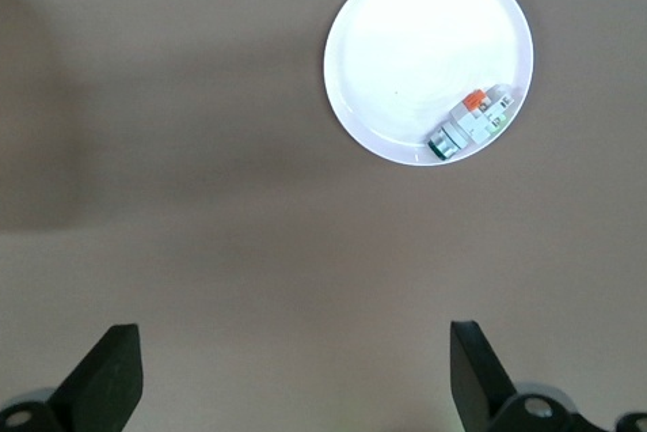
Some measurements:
**how far forward must the claw go to be level with the small white plate seen at (430,31)
Answer in cm. Answer in a sentence.**
Along the gripper's pointing direction, the small white plate seen at (430,31) lies ahead of the fingertips by 31.8 centimeters.

**Sideways, where's the small white plate seen at (430,31) compared to the fingertips (cm)? Answer in a sentence.**
Compared with the fingertips, the small white plate seen at (430,31) sits off to the side by 10.3 centimeters right.

**In this camera frame, is the small white plate seen at (430,31) above or below where the gripper is pointing, i.e. should it move up or down? Answer in a sentence.**
To be aimed dead at the small white plate seen at (430,31), I should move in my camera view up.

